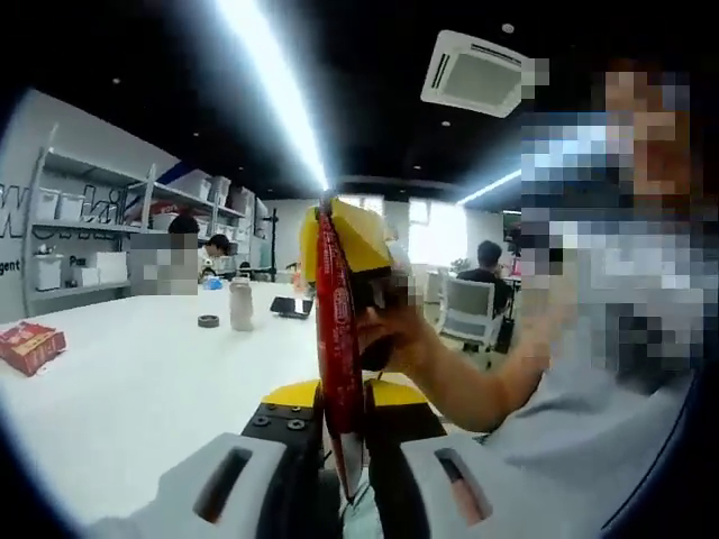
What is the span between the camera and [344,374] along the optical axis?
8.8 centimetres

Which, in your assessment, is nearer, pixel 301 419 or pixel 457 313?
pixel 301 419

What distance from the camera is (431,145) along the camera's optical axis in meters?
2.91

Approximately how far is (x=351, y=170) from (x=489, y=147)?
2464 millimetres

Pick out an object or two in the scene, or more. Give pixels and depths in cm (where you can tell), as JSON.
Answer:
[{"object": "white bench", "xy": [146, 393]}, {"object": "red coffee pouch", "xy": [336, 338], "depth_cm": 9.0}, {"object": "red packet", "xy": [30, 345]}]

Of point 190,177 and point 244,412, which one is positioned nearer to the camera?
point 244,412

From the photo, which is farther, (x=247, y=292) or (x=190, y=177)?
(x=190, y=177)

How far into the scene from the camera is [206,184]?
298.9 cm

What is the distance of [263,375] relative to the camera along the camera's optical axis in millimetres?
424

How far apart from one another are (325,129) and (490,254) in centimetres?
248.9

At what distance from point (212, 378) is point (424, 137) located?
10.952 feet

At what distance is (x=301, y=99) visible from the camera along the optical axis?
2.05 meters

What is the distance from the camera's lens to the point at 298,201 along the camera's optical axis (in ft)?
17.60

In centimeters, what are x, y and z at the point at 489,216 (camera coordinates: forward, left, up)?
(509.3, -341.5, 137.9)

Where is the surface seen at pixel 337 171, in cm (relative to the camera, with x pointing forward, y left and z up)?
(414.4, 26.5, 186.4)

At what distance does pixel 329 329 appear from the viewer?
0.298ft

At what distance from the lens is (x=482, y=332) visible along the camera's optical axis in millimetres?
1866

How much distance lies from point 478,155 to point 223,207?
4.21 metres
